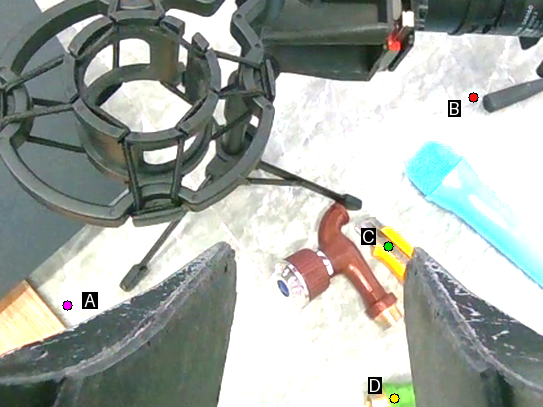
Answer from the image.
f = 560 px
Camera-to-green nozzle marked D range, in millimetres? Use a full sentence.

The scene depth at the green nozzle marked D is 405 mm.

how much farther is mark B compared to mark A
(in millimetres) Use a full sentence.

From the camera, mark B is more distant than mark A by 118 mm.

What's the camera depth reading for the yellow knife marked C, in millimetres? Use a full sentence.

The yellow knife marked C sits 458 mm from the camera.

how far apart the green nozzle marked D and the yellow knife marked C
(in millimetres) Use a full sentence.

The distance of the green nozzle marked D from the yellow knife marked C is about 121 mm.

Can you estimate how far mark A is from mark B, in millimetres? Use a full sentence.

In the real scene, mark B and mark A are separated by 410 mm, point to point.

